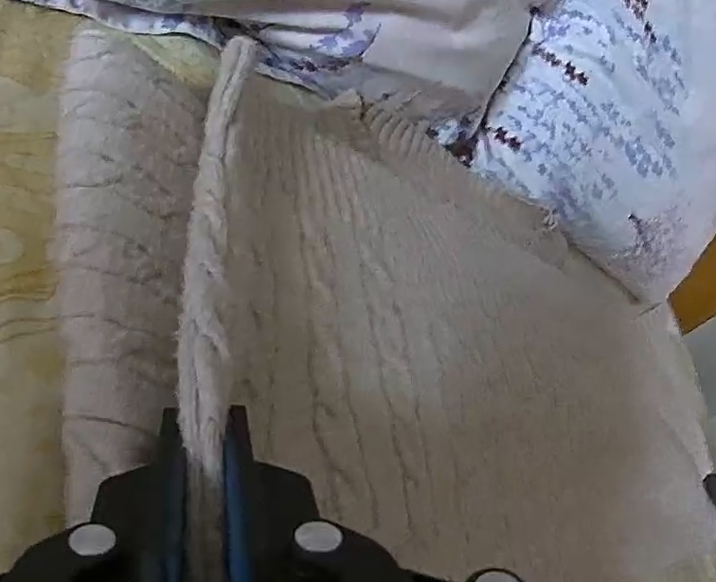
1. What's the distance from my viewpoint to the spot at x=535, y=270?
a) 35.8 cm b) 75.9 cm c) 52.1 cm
a
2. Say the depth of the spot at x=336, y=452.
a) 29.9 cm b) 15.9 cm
b
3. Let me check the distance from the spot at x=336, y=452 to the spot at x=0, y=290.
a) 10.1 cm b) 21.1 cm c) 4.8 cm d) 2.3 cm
a
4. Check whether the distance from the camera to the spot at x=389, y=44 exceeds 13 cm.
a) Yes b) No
a
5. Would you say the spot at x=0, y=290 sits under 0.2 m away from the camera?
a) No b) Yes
b
